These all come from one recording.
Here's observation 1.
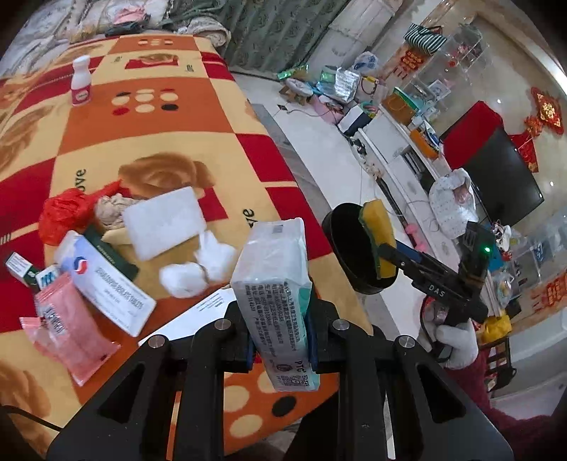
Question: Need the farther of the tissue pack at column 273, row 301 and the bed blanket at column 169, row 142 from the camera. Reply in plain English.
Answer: Between the tissue pack at column 273, row 301 and the bed blanket at column 169, row 142, the one lying at greater depth is the bed blanket.

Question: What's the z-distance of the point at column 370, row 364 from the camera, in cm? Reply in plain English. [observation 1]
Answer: The depth of the point at column 370, row 364 is 5.8 cm.

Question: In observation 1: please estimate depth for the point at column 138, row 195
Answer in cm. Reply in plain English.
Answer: The camera is separated from the point at column 138, row 195 by 24.2 cm.

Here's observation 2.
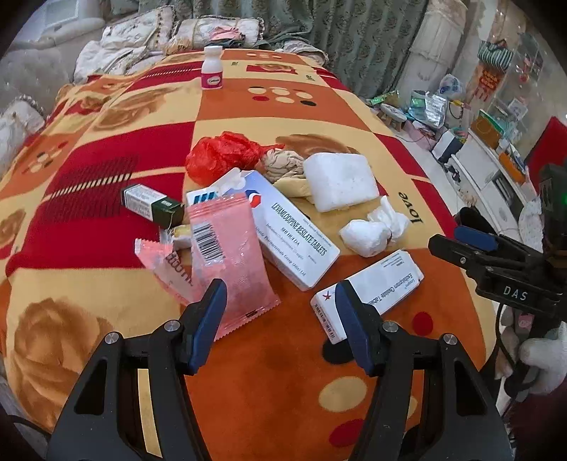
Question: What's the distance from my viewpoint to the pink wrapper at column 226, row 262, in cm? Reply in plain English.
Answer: In this image, the depth of the pink wrapper at column 226, row 262 is roughly 14.1 cm.

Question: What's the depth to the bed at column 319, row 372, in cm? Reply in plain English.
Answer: The camera sees the bed at column 319, row 372 at a depth of 14.4 cm.

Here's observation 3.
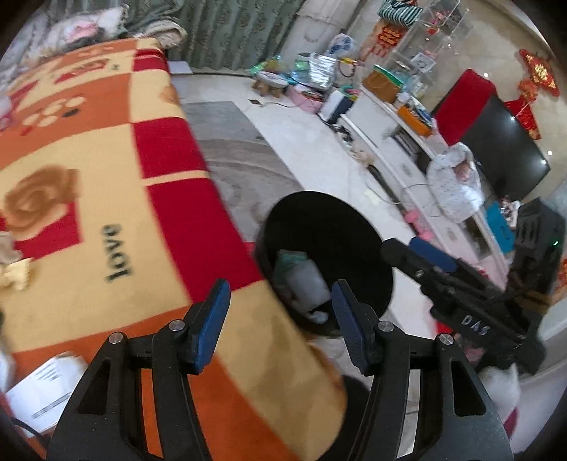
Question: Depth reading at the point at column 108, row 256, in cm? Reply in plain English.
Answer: The camera sees the point at column 108, row 256 at a depth of 14.6 cm.

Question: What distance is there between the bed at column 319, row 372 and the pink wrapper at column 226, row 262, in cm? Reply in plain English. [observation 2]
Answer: From the bed at column 319, row 372 to the pink wrapper at column 226, row 262 it is 11.1 cm.

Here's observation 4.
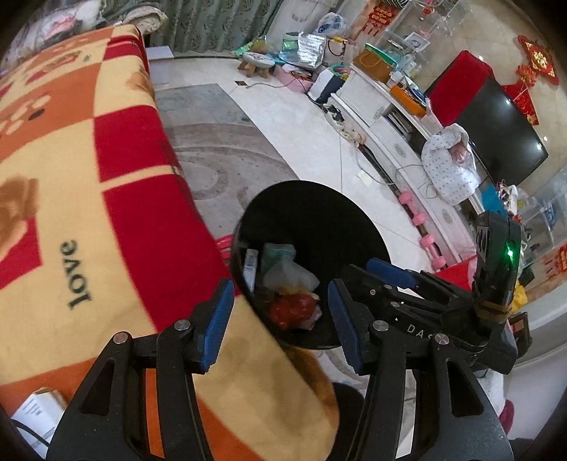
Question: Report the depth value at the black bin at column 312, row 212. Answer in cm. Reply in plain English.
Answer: The black bin at column 312, row 212 has a depth from the camera of 32.1 cm.

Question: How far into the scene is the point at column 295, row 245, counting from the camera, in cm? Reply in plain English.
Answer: In this image, the depth of the point at column 295, row 245 is roughly 38.6 cm.

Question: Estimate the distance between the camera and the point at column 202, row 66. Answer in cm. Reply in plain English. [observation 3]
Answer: Along the camera's viewing axis, the point at column 202, row 66 is 150.2 cm out.

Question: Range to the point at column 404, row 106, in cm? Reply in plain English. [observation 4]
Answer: The distance between the lens and the point at column 404, row 106 is 106.2 cm.

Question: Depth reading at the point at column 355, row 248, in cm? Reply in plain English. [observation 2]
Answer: Looking through the camera, the point at column 355, row 248 is about 19.8 cm away.

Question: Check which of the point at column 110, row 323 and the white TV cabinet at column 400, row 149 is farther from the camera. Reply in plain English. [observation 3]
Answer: When the point at column 110, row 323 and the white TV cabinet at column 400, row 149 are compared by camera distance, the farther is the white TV cabinet at column 400, row 149.

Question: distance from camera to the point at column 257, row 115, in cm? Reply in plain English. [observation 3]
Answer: The camera sees the point at column 257, row 115 at a depth of 130.7 cm.

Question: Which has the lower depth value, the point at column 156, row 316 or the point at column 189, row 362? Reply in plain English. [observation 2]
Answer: Weighing the point at column 156, row 316 against the point at column 189, row 362 for camera distance, the nearer is the point at column 189, row 362.

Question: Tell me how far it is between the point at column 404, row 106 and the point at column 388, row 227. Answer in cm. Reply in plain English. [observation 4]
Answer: In the real scene, the point at column 404, row 106 and the point at column 388, row 227 are separated by 80.3 cm, point to point.

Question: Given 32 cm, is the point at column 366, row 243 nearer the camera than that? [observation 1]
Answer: no

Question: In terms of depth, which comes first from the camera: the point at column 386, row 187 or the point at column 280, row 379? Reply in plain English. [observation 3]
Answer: Out of the point at column 386, row 187 and the point at column 280, row 379, closest to the camera is the point at column 280, row 379.

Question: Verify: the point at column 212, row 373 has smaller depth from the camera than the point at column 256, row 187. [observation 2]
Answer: yes

